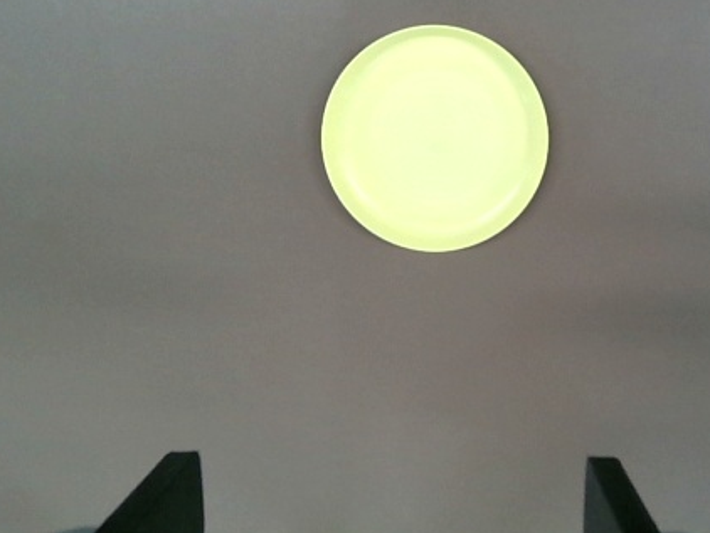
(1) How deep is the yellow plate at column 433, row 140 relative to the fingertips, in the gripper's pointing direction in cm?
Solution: ~38.9 centimeters.
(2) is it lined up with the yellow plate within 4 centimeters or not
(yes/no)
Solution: No.
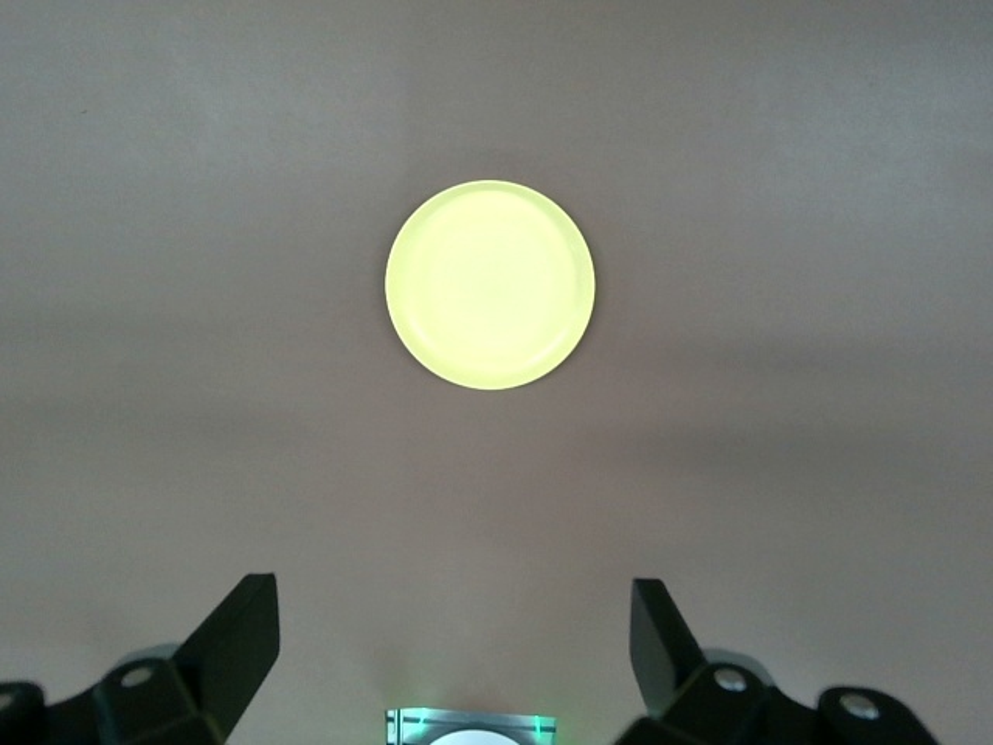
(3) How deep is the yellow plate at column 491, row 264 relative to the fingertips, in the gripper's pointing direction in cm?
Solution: ~38.7 centimeters.
